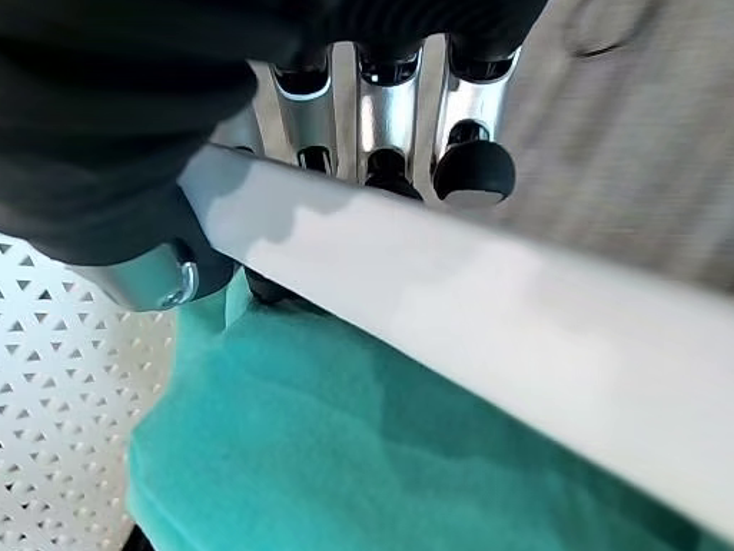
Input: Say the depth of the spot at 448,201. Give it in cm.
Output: Maybe 12.0 cm.
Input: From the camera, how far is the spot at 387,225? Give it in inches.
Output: It's about 3.3 in away.
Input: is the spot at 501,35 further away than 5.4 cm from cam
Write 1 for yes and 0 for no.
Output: 1
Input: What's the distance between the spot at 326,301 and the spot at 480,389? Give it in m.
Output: Somewhere around 0.034 m.
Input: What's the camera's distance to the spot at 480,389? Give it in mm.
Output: Maybe 79 mm.
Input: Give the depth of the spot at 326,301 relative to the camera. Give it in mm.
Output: The camera is 93 mm from the spot at 326,301.
